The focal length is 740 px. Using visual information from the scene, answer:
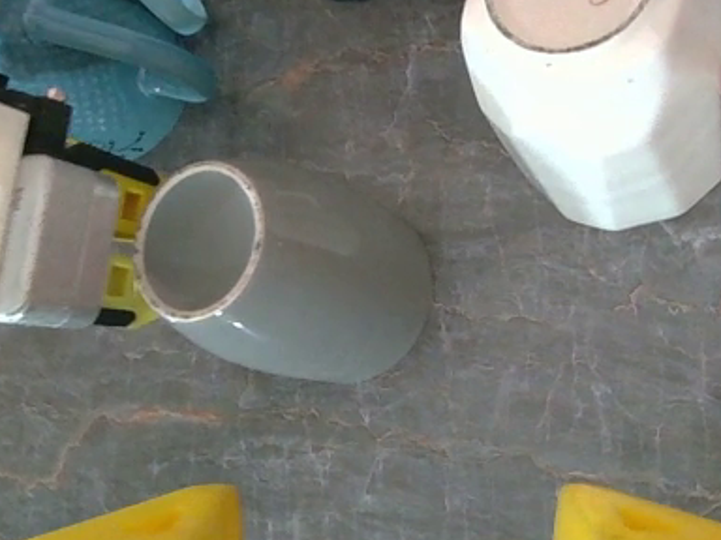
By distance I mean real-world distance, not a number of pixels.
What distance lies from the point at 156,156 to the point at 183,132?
20 mm

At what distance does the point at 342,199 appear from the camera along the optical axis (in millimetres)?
261

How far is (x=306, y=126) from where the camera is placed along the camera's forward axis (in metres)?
0.350

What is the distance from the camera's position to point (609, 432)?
0.265m

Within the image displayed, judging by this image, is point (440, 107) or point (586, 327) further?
point (440, 107)

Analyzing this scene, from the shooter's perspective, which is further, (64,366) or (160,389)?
(64,366)

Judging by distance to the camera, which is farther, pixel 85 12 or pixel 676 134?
pixel 85 12

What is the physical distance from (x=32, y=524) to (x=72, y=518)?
1.06 inches

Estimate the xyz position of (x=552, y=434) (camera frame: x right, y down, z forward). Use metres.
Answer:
(0.072, 0.061, 0.274)

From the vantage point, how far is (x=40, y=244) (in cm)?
19.1

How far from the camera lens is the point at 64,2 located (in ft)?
1.061

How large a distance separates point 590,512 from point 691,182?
0.641 feet

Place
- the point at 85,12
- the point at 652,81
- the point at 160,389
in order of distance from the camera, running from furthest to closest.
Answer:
1. the point at 160,389
2. the point at 85,12
3. the point at 652,81

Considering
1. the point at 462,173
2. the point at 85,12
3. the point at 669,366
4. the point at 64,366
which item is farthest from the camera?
the point at 64,366

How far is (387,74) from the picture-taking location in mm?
335

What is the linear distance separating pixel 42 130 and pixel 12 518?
0.889ft

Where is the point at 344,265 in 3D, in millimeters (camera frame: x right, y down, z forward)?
(-5, -2, 250)

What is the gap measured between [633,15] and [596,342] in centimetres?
13.4

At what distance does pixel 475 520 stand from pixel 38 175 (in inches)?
7.74

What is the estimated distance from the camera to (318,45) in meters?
0.357

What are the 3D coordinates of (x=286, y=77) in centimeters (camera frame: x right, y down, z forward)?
(-3.6, -9.5, 36.2)

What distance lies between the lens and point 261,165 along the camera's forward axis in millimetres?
244

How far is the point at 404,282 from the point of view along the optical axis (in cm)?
28.2
